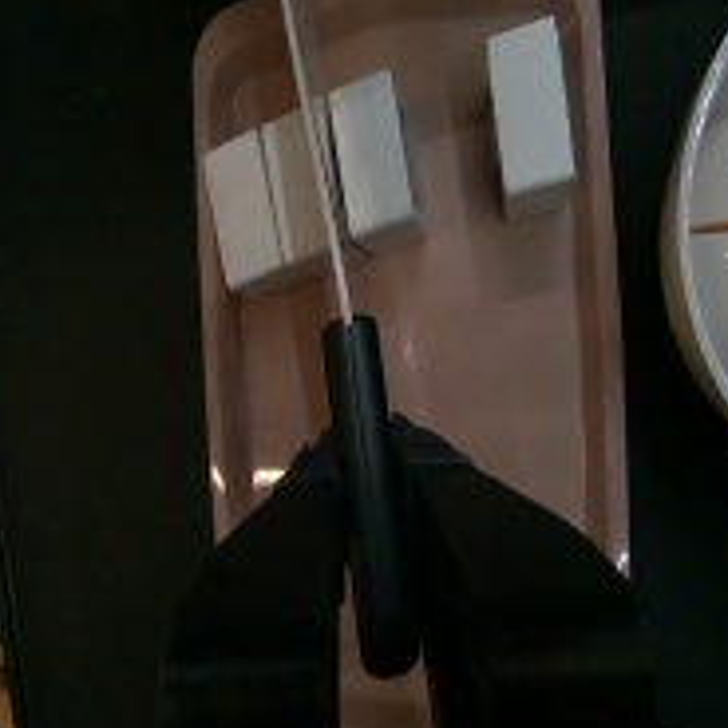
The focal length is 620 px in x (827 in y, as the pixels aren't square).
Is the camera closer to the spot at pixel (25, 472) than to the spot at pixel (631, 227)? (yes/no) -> No
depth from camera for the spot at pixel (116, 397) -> 266 mm
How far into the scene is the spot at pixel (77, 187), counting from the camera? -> 271 mm
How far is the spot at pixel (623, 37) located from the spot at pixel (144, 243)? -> 195 mm
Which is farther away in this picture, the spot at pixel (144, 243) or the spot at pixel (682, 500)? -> The spot at pixel (144, 243)
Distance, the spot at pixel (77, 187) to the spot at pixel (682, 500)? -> 260 mm
